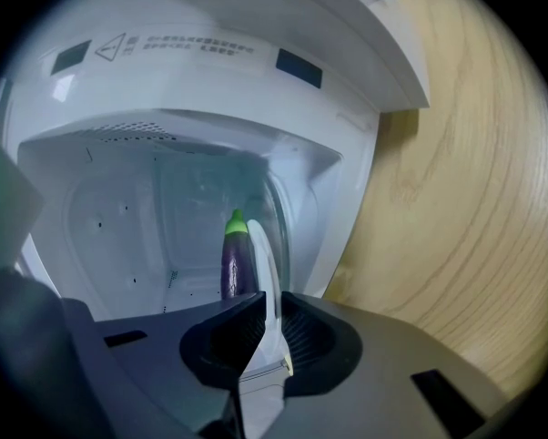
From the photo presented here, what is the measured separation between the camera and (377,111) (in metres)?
0.066

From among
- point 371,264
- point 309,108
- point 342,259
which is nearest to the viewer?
point 309,108

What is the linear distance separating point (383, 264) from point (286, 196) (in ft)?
0.331

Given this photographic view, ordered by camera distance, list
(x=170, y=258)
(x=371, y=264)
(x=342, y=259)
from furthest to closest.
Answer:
(x=170, y=258) > (x=342, y=259) > (x=371, y=264)

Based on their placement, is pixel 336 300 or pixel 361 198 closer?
pixel 361 198

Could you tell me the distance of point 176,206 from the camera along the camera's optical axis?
0.778 feet

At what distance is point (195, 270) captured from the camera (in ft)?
0.986

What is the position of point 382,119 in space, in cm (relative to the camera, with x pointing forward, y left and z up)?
(8.1, -8.9, 8.1)

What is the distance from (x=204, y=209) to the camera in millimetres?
259

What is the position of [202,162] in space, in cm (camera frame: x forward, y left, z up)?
(21.8, 12.6, 10.2)

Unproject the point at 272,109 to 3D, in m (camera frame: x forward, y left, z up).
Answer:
(0.046, 0.000, 0.043)

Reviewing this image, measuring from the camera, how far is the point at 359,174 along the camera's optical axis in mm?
79

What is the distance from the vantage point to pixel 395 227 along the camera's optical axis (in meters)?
0.083

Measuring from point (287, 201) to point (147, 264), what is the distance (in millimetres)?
283

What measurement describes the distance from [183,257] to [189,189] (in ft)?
0.526

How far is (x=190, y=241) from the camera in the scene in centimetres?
27.4

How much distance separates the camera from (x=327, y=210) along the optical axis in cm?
8.6

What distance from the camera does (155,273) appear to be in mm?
213

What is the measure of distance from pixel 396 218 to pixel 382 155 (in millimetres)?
50

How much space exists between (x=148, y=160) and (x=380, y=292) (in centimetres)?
35.3

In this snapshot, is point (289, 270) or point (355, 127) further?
point (289, 270)

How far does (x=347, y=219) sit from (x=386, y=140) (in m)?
0.073

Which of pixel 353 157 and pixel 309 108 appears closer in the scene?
pixel 309 108
